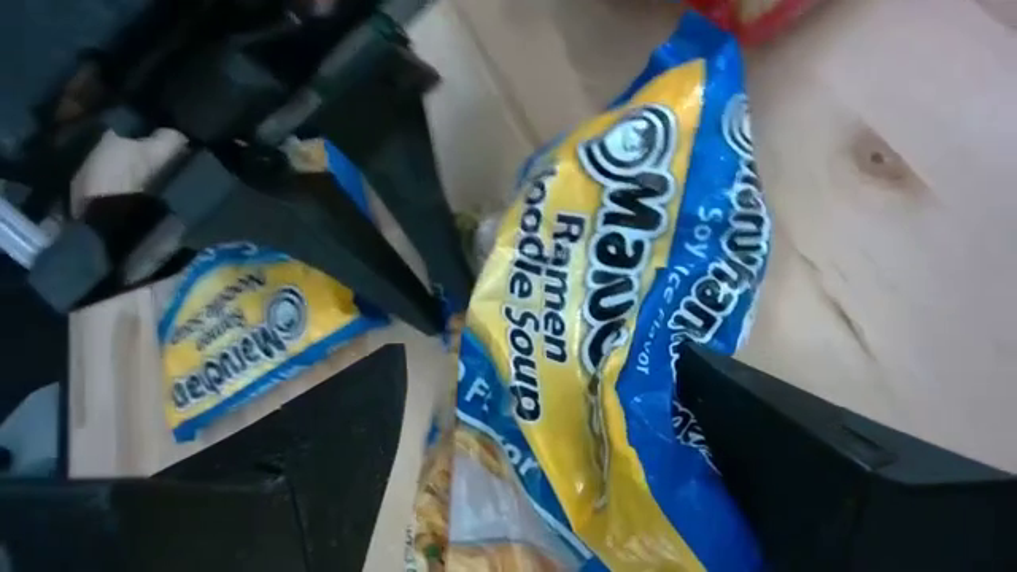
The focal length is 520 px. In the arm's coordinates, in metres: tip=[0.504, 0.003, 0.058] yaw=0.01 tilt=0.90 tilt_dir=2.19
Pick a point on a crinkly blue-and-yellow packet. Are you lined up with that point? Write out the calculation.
Crinkly blue-and-yellow packet: pixel (626, 264)
Spot straight below the gripper: (562, 373)
Offset right in the image ~ 0.014 m
Offset up in the image ~ 0.024 m
Image right, in the arm's axes = (cos(yaw), sin(yaw)) = (cos(0.01), sin(0.01)) = (1.000, 0.010)
Image up, in the arm's axes = (-sin(yaw), cos(yaw)) = (-0.010, 1.000)
Move = offset right * image right + offset up * image up = 0.014 * (1.000, 0.010) + 0.024 * (-0.010, 1.000) = (0.014, 0.024) m
Target = tip + move = (0.504, 0.003) + (0.014, 0.024) = (0.518, 0.027) m
Distance to move = sqrt(0.014**2 + 0.024**2) = 0.028 m
Lined up (within 0.02 m)? 0.028 >= 0.02, so no
